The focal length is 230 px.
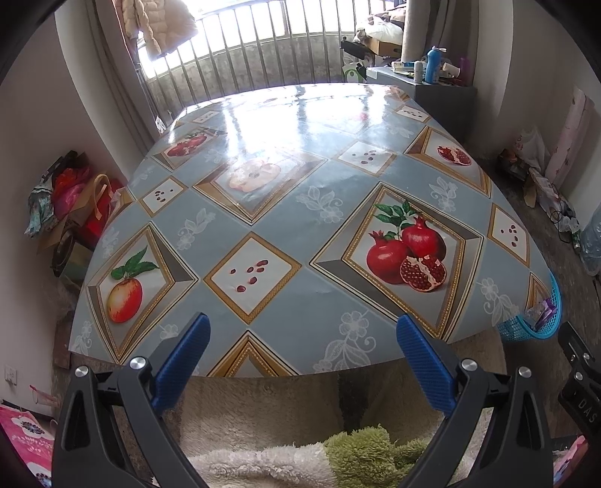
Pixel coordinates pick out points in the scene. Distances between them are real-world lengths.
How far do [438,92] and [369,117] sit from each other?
78.9 cm

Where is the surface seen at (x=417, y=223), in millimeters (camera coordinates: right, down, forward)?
(116, -29, 208)

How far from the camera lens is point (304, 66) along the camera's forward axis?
1654mm

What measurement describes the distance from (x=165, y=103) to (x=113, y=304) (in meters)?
2.525

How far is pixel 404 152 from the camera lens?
27.6cm

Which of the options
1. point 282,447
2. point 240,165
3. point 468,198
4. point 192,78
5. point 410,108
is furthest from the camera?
point 192,78

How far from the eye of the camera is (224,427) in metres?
0.141

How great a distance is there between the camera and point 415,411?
0.442 feet

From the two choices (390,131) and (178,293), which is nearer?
(178,293)

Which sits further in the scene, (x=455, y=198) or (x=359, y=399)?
(x=455, y=198)

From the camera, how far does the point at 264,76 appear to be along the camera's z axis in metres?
1.718

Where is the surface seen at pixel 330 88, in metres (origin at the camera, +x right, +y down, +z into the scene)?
(0.073, -0.394, 0.447)

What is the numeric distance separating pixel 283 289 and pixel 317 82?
7.710 ft

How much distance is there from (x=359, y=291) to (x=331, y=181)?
13.6 cm

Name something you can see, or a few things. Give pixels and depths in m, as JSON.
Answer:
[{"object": "bench", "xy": [301, 210], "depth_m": 0.235}]

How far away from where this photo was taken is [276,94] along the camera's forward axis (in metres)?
0.465

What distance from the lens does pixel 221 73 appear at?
1610 millimetres

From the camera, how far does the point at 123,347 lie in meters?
0.165
